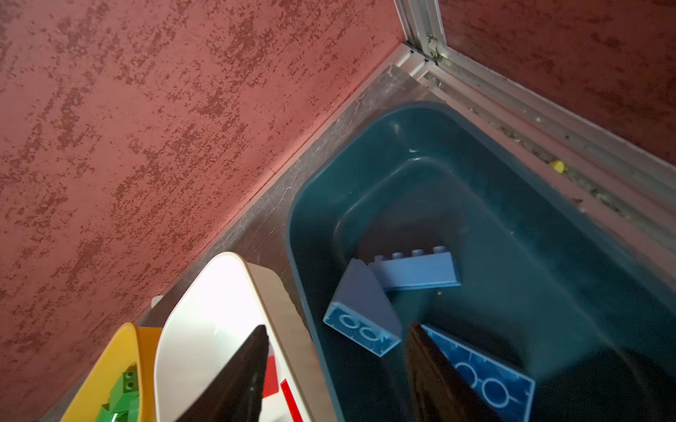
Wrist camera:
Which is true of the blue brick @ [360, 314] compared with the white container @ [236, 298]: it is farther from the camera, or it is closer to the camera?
Closer
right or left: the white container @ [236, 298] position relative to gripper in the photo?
Left
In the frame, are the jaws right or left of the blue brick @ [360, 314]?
Left
